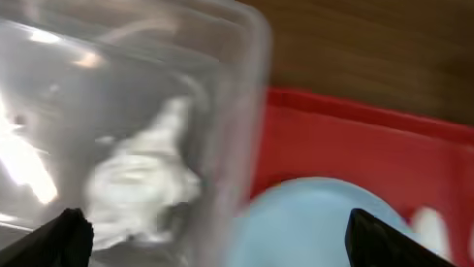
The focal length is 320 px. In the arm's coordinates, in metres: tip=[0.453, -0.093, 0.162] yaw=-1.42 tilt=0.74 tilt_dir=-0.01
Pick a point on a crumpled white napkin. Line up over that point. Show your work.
Crumpled white napkin: pixel (146, 176)
Going straight down, the gripper lands at: (187, 209)
Error right in the picture ≈ -0.031 m
Error up in the picture ≈ 0.023 m
Picture right, in the arm's axes = (cos(yaw), sin(yaw)) = (cos(-1.42), sin(-1.42)) = (0.150, -0.989)
Picture up, in the arm's axes = (-sin(yaw), cos(yaw)) = (0.989, 0.150)
Move = error right × picture right + error up × picture up = -0.031 × (0.150, -0.989) + 0.023 × (0.989, 0.150) = (0.018, 0.034) m
New position = tip + move = (0.453, -0.093) + (0.018, 0.034) = (0.471, -0.059) m
Distance to move = √(0.018² + 0.034²) = 0.038 m
Already lined up (within 0.02 m)? 0.038 ≥ 0.02, so no
